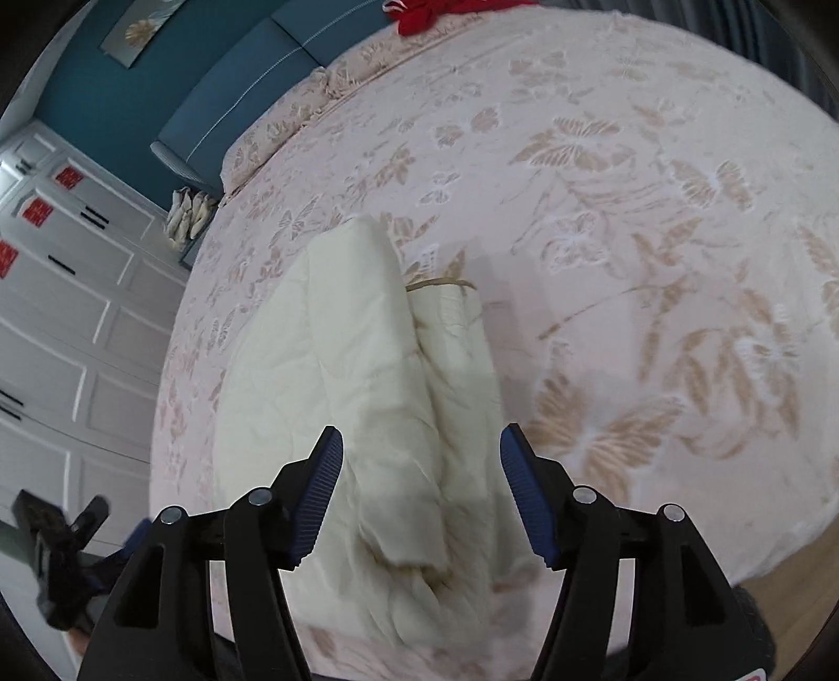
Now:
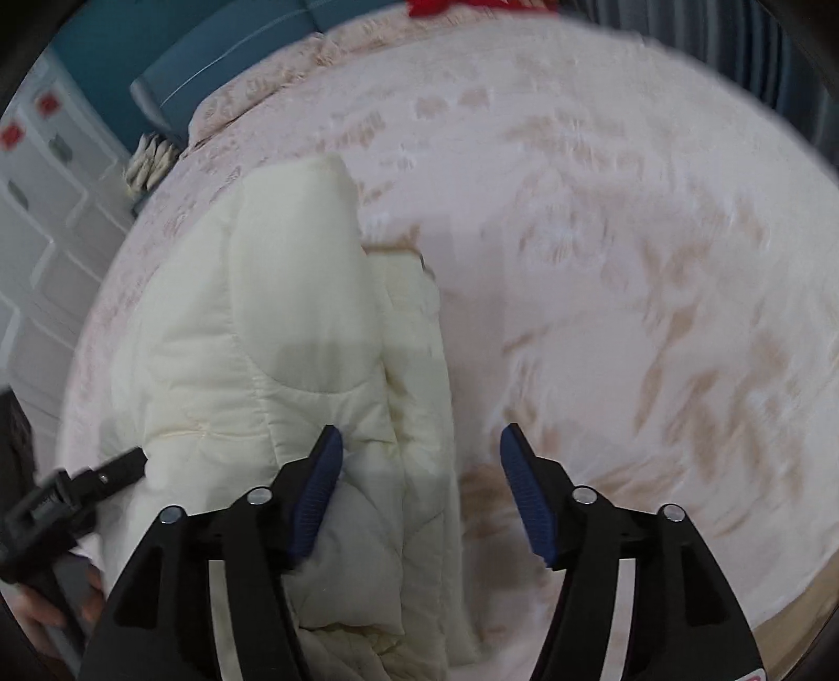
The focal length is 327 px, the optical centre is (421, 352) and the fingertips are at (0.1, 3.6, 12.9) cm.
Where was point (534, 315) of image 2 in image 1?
[558, 308]
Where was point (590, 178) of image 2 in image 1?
[591, 182]
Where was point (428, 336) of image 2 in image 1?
[476, 342]
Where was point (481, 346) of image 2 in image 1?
[521, 339]
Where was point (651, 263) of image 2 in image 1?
[646, 248]
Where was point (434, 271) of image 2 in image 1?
[478, 287]
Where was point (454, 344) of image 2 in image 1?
[500, 342]
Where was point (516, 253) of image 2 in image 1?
[540, 261]
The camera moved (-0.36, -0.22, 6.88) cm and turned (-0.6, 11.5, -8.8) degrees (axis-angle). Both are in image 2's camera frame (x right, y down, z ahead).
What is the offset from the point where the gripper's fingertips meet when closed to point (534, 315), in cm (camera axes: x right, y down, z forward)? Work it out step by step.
In image 1: (558, 308)
Lens distortion: too large to triangulate
Estimated depth ≈ 17.3 cm
Right of the camera ≈ 6.3 cm
Down from the camera ≈ -2.1 cm
From the fingertips = (right, down, depth) − fingertips = (6.3, -2.1, 17.3) − (0.1, 3.6, 12.9) = (6.2, -5.7, 4.4) cm
Would closing now pinch that exact spot? no
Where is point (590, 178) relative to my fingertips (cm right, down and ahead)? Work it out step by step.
In image 1: (591, 182)
Lens distortion: too large to triangulate
Estimated depth ≈ 21.3 cm
Right of the camera ≈ 13.8 cm
Down from the camera ≈ -14.2 cm
From the fingertips = (right, down, depth) − fingertips = (13.8, -14.2, 21.3) − (0.1, 3.6, 12.9) = (13.7, -17.8, 8.4) cm
Would closing now pinch that exact spot? no
